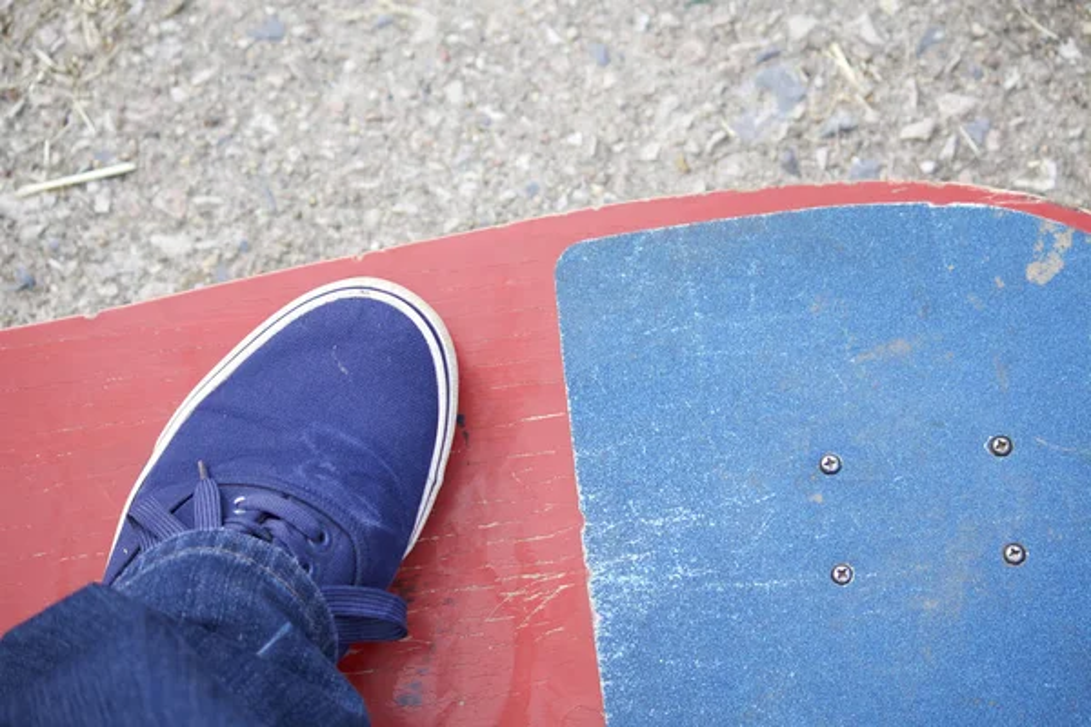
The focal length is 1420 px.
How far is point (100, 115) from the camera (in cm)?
55.6
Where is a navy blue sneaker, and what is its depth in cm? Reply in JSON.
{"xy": [315, 446], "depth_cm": 51.8}
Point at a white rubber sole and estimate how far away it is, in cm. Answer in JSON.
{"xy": [297, 311], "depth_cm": 53.2}
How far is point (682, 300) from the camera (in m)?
0.530
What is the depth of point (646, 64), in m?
0.550
